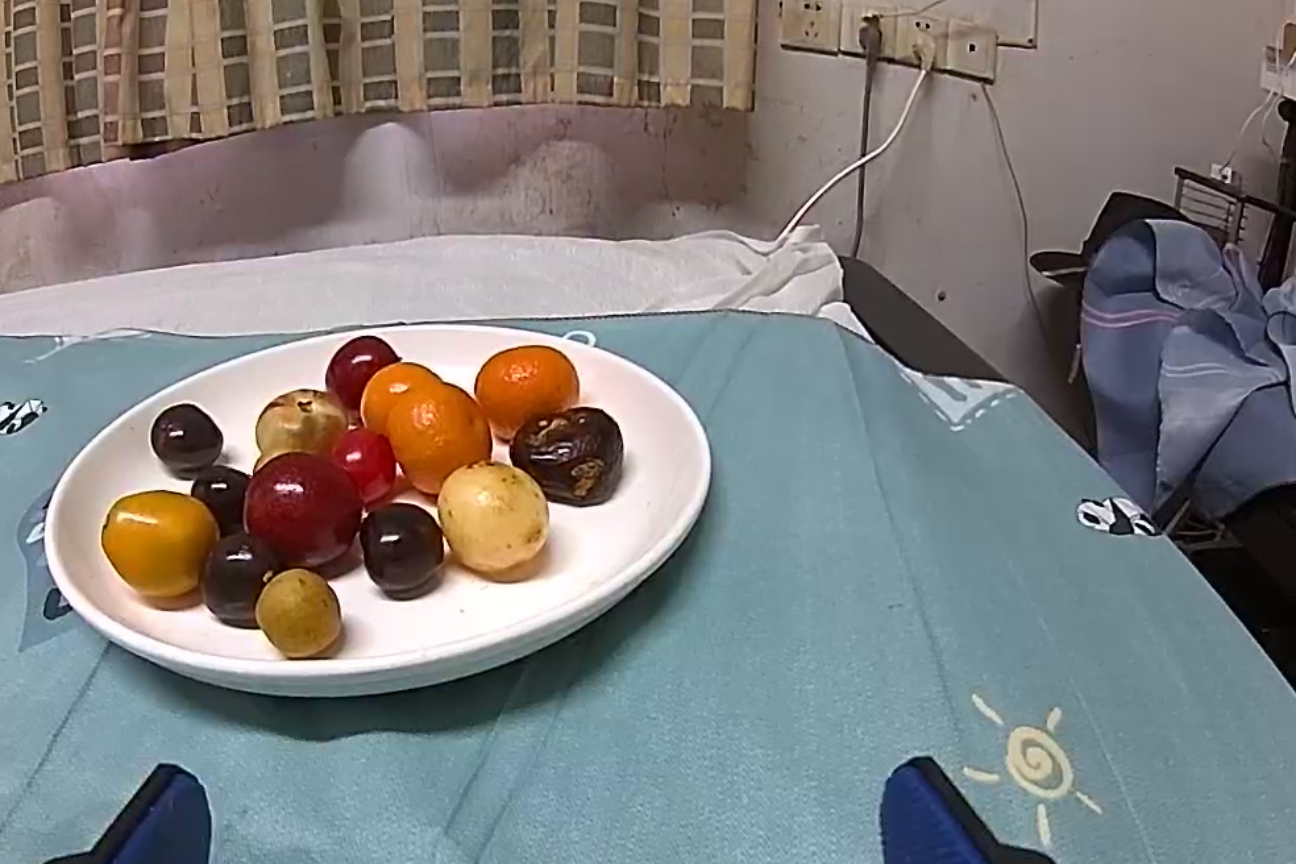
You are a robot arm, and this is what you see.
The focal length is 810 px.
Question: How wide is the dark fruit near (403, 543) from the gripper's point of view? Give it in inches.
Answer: About 1.1 inches.

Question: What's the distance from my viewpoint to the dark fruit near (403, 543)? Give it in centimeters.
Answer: 26.2 centimeters.

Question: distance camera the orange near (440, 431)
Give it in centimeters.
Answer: About 30.2 centimeters.

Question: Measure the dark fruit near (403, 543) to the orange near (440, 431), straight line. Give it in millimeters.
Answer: Estimated: 59 millimeters.

